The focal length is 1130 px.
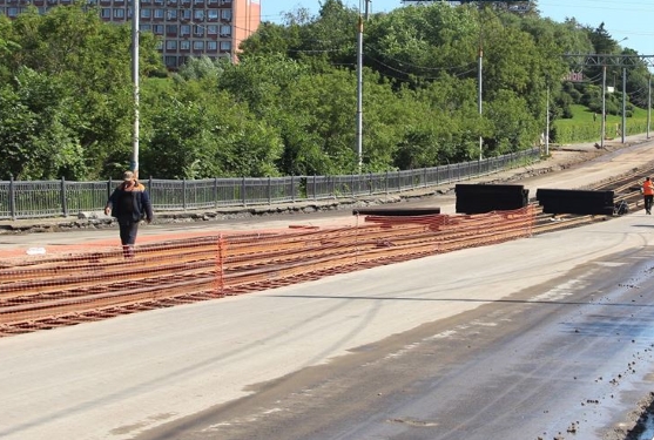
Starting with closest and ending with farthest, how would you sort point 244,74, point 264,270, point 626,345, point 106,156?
1. point 626,345
2. point 264,270
3. point 106,156
4. point 244,74

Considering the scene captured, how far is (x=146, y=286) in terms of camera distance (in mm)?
16537

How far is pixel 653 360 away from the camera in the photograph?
42.3ft

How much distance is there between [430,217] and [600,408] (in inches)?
747

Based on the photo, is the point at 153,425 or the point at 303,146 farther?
the point at 303,146

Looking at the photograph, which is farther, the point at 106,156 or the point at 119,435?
the point at 106,156

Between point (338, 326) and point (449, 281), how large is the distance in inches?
266

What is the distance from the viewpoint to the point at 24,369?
37.8 ft

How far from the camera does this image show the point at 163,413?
950 cm

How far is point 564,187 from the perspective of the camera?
6792 cm

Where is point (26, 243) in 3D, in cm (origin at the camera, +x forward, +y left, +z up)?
(2918, 767, -60)

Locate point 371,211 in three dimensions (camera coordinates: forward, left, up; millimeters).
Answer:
(34112, -1346, 248)

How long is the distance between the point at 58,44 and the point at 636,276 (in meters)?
35.5

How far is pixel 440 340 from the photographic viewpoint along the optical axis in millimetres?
13938

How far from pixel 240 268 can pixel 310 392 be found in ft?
28.8

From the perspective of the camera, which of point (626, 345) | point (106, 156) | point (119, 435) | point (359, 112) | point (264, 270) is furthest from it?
point (359, 112)

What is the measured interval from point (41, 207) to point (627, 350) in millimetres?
26077

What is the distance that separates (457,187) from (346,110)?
21133mm

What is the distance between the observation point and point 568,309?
17602 mm

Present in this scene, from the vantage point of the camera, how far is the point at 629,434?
30.2 ft

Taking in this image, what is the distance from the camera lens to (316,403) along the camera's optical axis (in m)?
10.1

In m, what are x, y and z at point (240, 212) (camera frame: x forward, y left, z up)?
(45.67, 3.49, 0.28)

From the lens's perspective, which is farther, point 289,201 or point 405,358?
point 289,201
